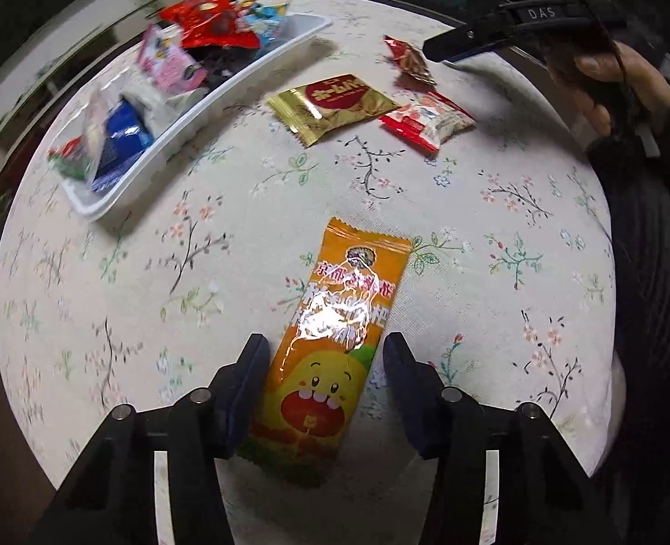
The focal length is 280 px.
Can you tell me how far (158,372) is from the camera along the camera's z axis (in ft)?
0.390

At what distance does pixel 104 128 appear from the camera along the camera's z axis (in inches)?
5.39

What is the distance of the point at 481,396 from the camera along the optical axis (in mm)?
119

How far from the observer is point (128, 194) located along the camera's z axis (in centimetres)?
14.4

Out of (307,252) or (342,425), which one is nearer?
(342,425)

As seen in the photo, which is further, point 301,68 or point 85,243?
point 301,68

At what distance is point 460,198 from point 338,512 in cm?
18.4

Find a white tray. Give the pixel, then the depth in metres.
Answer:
[197, 116], 0.153 metres

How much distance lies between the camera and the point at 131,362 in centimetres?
11.9

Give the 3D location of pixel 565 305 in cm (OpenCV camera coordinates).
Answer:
(14.7, 2.1, 13.4)

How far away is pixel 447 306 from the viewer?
13.4 cm

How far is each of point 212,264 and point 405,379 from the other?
0.111 m

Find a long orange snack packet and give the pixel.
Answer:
[331,338]

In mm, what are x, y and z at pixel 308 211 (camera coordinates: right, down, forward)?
(-14, -33, 151)

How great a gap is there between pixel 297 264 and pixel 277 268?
11 mm

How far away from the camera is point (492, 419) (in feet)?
0.214

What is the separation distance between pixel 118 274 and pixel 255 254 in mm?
93

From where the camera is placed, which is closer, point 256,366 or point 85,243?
point 256,366

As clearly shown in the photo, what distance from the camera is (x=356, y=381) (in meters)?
0.119
